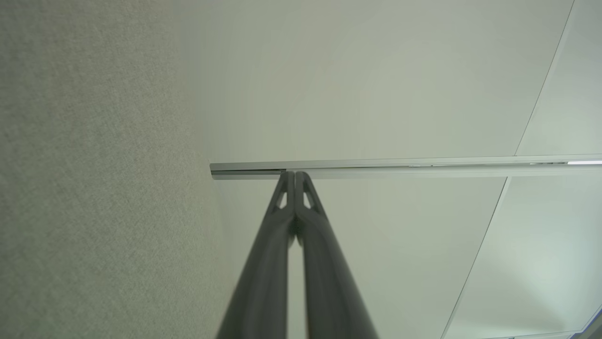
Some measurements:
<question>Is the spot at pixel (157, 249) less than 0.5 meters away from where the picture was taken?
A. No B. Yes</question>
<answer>B</answer>
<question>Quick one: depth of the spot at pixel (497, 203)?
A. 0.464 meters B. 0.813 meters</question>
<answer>B</answer>
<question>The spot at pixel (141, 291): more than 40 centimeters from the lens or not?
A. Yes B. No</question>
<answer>B</answer>
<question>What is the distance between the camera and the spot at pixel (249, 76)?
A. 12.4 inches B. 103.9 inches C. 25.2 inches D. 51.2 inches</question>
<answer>C</answer>
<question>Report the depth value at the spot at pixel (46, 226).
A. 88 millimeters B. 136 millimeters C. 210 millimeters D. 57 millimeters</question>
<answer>B</answer>
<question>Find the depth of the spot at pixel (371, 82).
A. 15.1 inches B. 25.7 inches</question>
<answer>B</answer>
